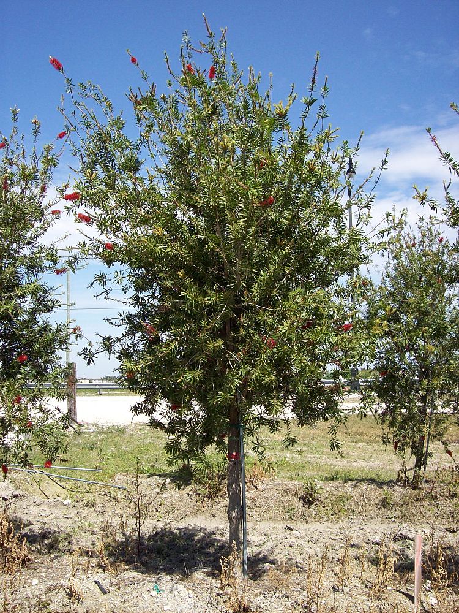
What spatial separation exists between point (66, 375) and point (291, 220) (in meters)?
2.89

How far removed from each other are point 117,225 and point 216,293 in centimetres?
114

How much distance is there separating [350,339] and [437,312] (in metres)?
3.91

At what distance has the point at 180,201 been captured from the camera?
4535 millimetres

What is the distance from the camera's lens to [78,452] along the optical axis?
1160 centimetres

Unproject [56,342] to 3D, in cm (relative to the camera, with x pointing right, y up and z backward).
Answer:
(-183, -38, -550)

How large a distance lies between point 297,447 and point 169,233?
31.6 ft

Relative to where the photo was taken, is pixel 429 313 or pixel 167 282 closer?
pixel 167 282

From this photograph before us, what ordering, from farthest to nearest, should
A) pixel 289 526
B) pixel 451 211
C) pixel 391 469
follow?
pixel 391 469 > pixel 289 526 > pixel 451 211

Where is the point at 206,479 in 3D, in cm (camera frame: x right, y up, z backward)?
(-35, -262, -786)

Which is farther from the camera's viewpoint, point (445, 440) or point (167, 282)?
point (445, 440)

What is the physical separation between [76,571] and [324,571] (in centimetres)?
246

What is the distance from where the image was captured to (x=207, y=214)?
446 cm

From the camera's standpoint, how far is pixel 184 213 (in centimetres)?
448

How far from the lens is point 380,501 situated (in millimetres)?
7699

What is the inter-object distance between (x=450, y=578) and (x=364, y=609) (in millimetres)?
1331

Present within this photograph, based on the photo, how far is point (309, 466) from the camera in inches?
410

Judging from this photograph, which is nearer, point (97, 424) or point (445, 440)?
point (445, 440)

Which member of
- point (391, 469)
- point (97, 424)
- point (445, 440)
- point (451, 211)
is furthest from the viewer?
point (97, 424)

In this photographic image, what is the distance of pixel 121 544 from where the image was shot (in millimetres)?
6168

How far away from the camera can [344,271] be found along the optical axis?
4715mm

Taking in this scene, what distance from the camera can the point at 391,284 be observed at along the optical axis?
324 inches

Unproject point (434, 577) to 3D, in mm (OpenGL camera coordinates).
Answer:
(1982, -2614, -5016)
